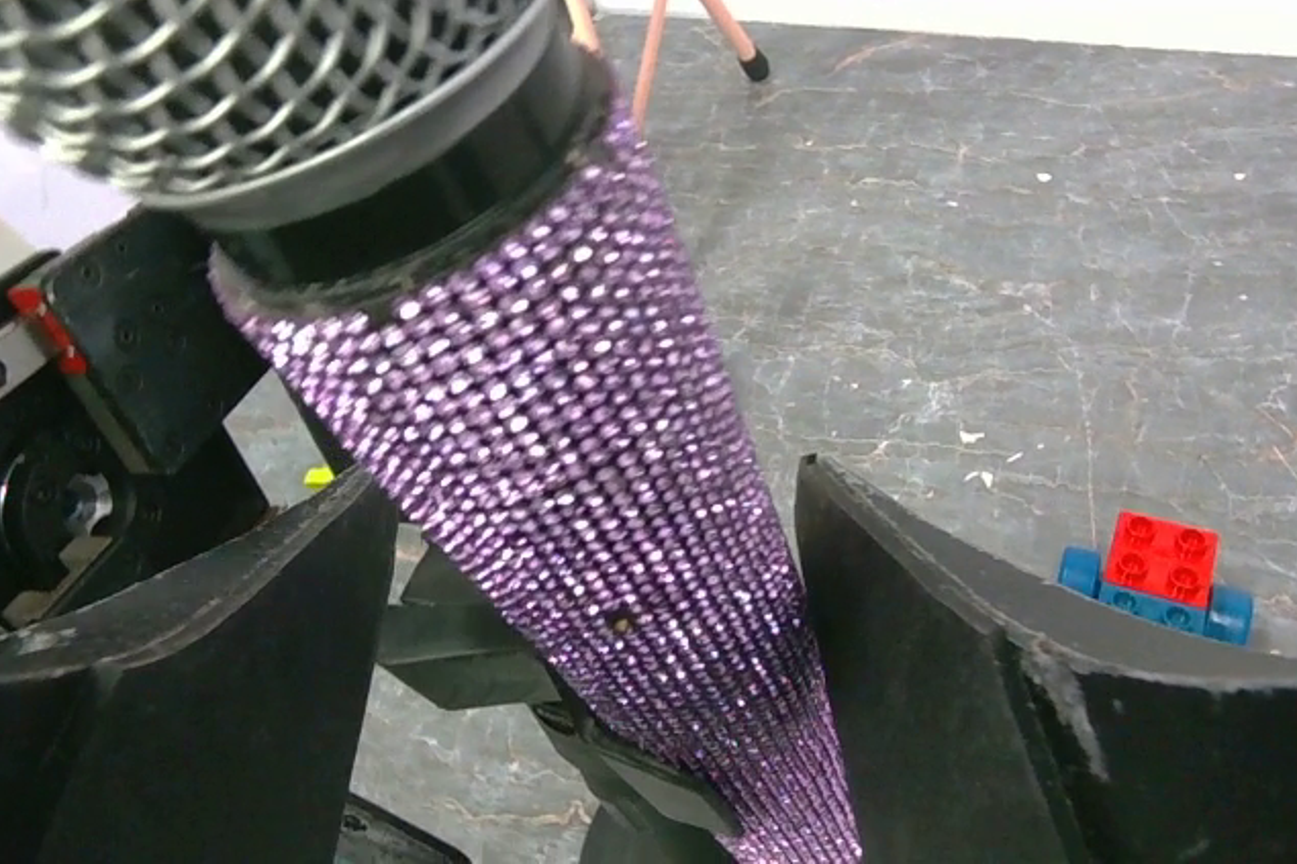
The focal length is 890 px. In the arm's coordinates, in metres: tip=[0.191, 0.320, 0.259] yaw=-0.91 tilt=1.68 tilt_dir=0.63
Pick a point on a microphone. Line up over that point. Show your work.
Microphone: pixel (274, 48)
Spot straight below the gripper: below the picture
Gap right in the picture ≈ 0.010 m
Gap up in the picture ≈ -0.044 m, ignoring height (the point only appears above the landing spot because of the viewpoint)
Picture right, in the arm's axes = (cos(yaw), sin(yaw)) = (cos(-0.91), sin(-0.91)) = (0.614, -0.790)
Picture up, in the arm's axes = (-sin(yaw), cos(yaw)) = (0.790, 0.614)
Move = gap right × picture right + gap up × picture up = 0.010 × (0.614, -0.790) + (-0.044) × (0.790, 0.614) = (-0.029, -0.035) m
Target = tip + move = (0.191, 0.320) + (-0.029, -0.035) = (0.162, 0.285) m
Distance to move = √((-0.029)² + (-0.035)²) = 0.045 m
Already lined up (within 0.02 m)? 0.045 ≥ 0.02, so no
